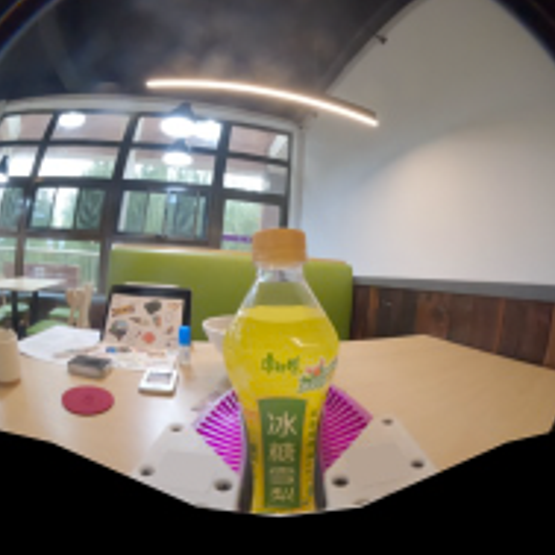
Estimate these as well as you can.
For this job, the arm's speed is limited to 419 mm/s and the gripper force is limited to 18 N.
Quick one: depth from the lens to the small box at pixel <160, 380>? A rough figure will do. Around 0.4 m.
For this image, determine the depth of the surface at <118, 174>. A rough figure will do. The camera is 2.5 m from the surface at <118, 174>.
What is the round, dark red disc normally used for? Resting a drink on
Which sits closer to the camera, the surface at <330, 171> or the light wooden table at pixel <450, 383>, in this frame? The light wooden table at pixel <450, 383> is closer to the camera.
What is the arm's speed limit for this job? The arm's speed limit for this job is 419 mm/s.
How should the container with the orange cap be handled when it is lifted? Grip its body gently and keep it upright
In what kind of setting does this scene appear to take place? An indoor café or dining area
